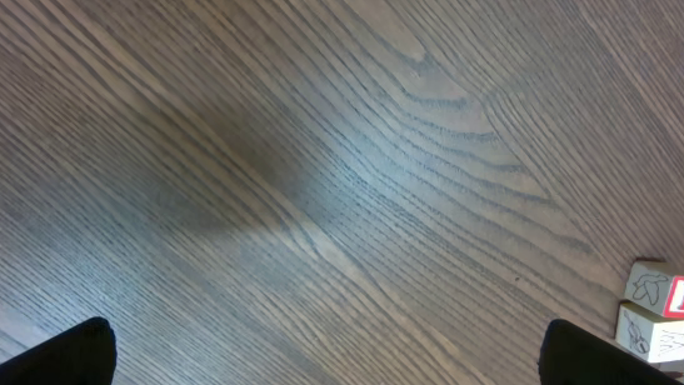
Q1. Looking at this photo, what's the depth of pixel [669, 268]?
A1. 0.301 m

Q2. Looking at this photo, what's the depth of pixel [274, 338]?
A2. 0.265 m

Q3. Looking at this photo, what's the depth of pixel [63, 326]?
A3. 0.237 m

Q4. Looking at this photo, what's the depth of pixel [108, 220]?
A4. 0.231 m

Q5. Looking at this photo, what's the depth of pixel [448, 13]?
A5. 0.248 m

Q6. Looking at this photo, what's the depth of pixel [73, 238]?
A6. 0.229 m

